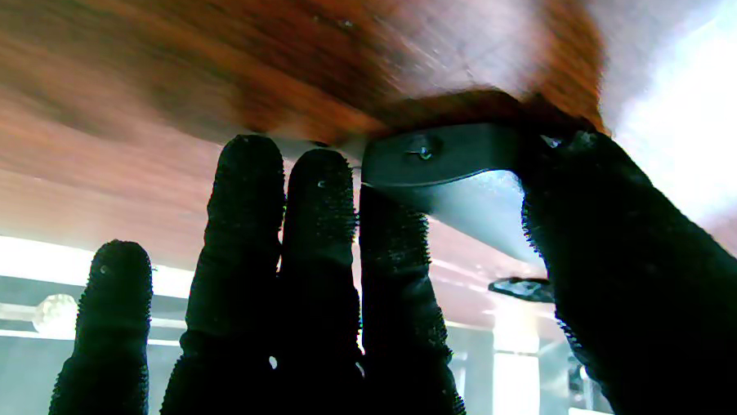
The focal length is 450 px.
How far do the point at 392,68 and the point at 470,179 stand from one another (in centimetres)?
2.7

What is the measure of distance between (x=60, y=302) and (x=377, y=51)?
464mm

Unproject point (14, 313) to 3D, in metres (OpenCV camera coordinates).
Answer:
(-0.329, 0.100, 0.377)

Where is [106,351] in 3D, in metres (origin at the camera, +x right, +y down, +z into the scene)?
(-0.067, 0.037, 0.108)

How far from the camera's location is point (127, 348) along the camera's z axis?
0.365 feet

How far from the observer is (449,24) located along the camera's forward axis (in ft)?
0.226

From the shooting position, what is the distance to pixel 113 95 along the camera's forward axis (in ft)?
0.318

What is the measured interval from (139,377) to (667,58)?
0.131m

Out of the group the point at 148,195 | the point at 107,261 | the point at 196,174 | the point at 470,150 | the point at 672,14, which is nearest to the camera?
the point at 672,14

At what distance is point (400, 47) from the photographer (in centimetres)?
7.5

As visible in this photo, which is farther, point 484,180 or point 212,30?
point 484,180

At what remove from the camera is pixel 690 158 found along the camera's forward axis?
0.359 ft

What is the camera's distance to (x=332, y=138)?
4.25 inches

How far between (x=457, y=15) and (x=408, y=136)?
34 mm

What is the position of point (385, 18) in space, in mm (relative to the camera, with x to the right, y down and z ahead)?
(2, -29, 68)

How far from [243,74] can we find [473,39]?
43mm

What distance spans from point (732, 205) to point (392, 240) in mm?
96

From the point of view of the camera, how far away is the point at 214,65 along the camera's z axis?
0.083m

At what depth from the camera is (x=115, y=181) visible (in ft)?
0.548

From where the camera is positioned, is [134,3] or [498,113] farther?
[498,113]

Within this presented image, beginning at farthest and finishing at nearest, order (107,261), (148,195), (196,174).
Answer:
(148,195) → (196,174) → (107,261)

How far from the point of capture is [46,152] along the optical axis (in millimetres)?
138

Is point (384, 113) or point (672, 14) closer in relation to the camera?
point (672, 14)
